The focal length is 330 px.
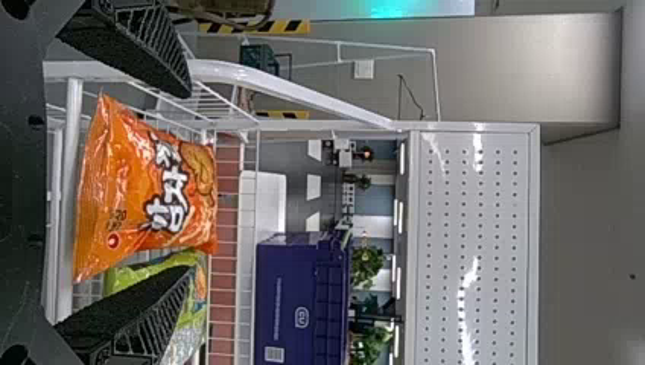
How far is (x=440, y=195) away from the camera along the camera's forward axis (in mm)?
503

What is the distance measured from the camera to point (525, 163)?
0.492 m

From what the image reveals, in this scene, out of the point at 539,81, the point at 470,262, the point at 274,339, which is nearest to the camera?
the point at 470,262

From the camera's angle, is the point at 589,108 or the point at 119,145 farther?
the point at 589,108

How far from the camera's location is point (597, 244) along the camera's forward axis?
82.05 inches

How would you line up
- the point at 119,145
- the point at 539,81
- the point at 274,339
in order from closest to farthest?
the point at 119,145
the point at 274,339
the point at 539,81

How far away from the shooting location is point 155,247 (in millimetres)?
374

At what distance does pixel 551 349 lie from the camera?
2.504 metres

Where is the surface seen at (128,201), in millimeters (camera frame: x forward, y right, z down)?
(311, -184, 19)

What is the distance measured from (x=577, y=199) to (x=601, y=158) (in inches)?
13.99

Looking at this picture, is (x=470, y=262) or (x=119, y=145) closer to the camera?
(x=119, y=145)

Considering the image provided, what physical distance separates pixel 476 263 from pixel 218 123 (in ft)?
1.538

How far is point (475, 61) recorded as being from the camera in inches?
82.06

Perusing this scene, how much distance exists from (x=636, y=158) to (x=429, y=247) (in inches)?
81.63

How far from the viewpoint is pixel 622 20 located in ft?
6.448

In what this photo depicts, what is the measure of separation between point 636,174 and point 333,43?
1.913 m

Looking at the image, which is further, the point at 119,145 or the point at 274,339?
the point at 274,339

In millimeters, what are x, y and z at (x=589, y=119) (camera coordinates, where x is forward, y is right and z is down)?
(1955, 1600, -371)

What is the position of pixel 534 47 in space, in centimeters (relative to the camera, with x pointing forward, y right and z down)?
(203.2, 132.1, -83.1)

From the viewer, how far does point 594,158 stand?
7.059ft

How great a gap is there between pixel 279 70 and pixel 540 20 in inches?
66.17

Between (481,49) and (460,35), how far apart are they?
0.528ft

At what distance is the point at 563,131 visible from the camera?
2188 mm
